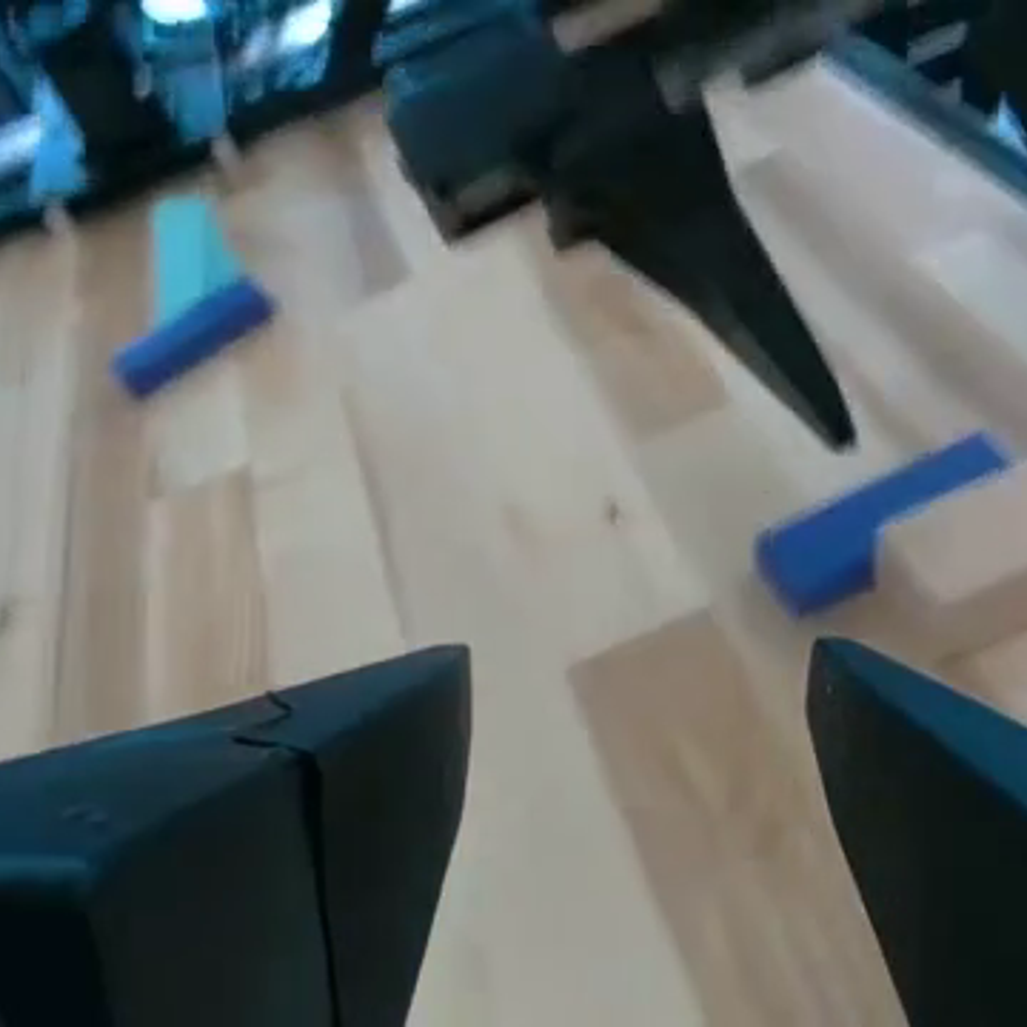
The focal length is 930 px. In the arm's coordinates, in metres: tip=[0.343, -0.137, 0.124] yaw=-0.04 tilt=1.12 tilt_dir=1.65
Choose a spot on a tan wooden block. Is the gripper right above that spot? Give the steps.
Tan wooden block: pixel (1008, 554)
Going straight down, the gripper lands at: (742, 1018)
Offset right in the picture: about 0.083 m
Offset up in the picture: about 0.094 m
Picture right, in the arm's axes = (cos(yaw), sin(yaw)) = (cos(-0.04), sin(-0.04)) = (0.999, -0.040)
Picture up, in the arm's axes = (-sin(yaw), cos(yaw)) = (0.040, 0.999)
Move = offset right * picture right + offset up * picture up = 0.083 * (0.999, -0.040) + 0.094 * (0.040, 0.999) = (0.087, 0.091) m
Target = tip + move = (0.343, -0.137) + (0.087, 0.091) = (0.430, -0.046) m
Length of the move = sqrt(0.087^2 + 0.091^2) = 0.126 m
Lined up (within 0.02 m)? 0.126 >= 0.02, so no
